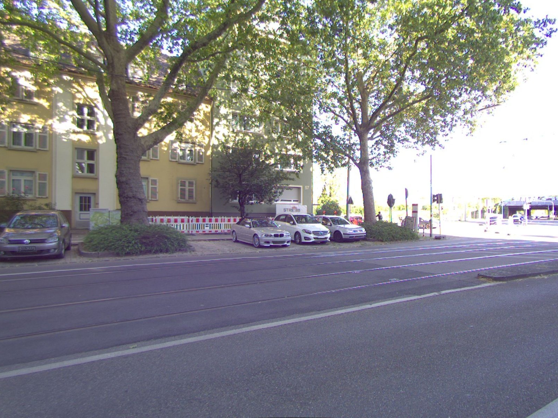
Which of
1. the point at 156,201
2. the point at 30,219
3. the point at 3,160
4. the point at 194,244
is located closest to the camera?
the point at 30,219

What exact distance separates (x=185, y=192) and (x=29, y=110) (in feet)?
35.3

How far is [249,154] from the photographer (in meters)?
25.1

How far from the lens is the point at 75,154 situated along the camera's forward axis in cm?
2926

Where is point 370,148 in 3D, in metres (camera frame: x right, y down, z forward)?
(7.03, -4.41, 25.93)

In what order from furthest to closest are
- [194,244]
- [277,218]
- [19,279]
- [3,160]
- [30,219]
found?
[3,160] > [277,218] > [194,244] > [30,219] > [19,279]

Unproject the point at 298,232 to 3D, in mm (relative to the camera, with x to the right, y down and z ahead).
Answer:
(1002, 1178, 17595)

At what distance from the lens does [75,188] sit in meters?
23.6

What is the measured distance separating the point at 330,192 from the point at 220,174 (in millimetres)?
44951

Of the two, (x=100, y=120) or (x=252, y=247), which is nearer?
(x=252, y=247)

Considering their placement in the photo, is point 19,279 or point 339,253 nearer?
point 19,279

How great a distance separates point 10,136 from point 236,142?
14.8 m

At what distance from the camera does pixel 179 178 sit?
1069 inches

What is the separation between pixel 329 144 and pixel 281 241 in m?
8.79

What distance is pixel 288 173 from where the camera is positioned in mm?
31562

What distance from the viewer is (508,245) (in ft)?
48.4

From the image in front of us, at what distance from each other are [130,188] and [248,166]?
52.0 feet

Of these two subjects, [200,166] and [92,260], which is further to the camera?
[200,166]

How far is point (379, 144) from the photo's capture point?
25638 mm

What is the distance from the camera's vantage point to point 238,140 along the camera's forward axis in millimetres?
29230

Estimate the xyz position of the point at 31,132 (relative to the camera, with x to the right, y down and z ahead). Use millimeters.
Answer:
(-15620, -4693, 22653)

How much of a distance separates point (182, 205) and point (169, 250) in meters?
14.3

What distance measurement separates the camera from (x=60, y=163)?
2319cm
